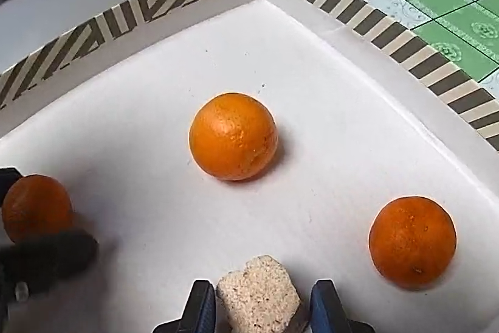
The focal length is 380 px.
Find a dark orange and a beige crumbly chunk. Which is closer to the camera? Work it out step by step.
Dark orange: pixel (36, 207), depth ≈ 12.9 cm
Beige crumbly chunk: pixel (261, 321), depth ≈ 10.8 cm
Depths: 10.8 < 12.9
Answer: beige crumbly chunk
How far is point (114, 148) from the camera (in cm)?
17.0
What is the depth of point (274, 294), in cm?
11.2
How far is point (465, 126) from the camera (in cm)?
13.8
